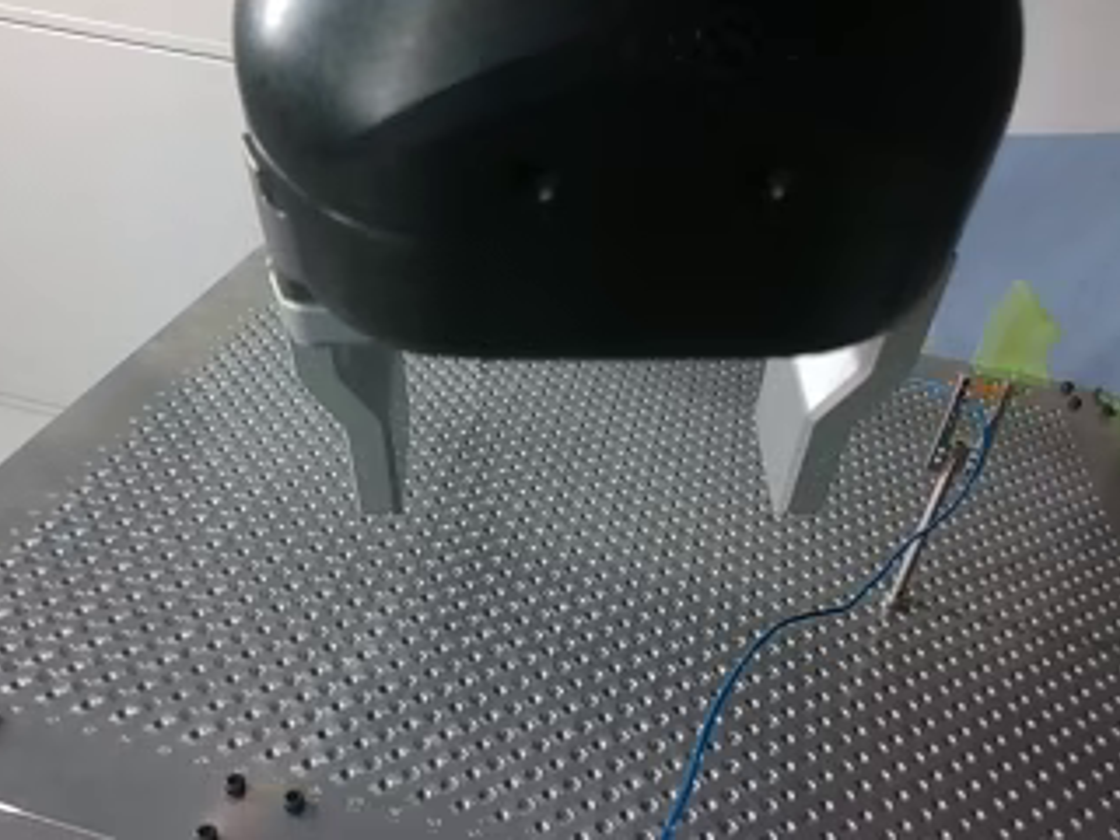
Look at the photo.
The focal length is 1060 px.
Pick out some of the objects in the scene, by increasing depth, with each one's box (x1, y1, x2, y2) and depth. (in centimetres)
metal rod: [886, 441, 970, 609], 69.8 cm
green tape: [973, 280, 1060, 382], 101.6 cm

